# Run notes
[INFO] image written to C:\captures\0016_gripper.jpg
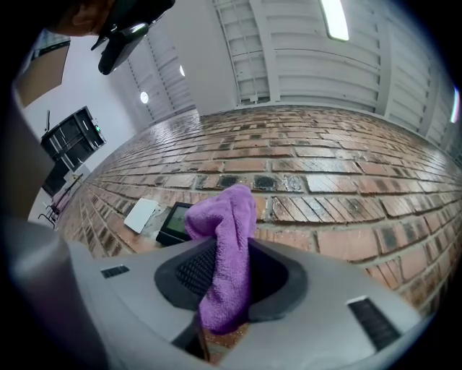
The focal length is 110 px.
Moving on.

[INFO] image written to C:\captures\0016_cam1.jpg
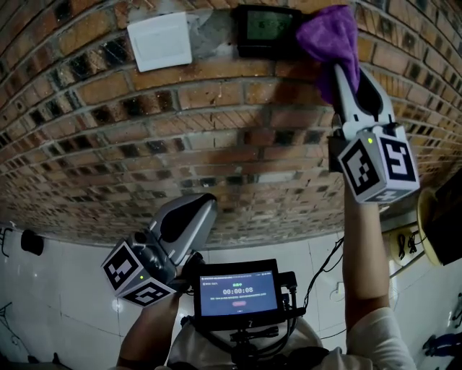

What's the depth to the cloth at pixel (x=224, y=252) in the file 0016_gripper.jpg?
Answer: about 3.5 in
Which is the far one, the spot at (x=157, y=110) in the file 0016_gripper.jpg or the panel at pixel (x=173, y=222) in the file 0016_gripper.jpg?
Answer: the spot at (x=157, y=110) in the file 0016_gripper.jpg
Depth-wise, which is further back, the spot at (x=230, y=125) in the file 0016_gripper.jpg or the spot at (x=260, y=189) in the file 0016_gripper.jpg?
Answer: the spot at (x=230, y=125) in the file 0016_gripper.jpg
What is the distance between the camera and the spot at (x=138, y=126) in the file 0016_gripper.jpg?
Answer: about 120.4 in
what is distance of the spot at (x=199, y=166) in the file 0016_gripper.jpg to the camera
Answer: about 12.7 in
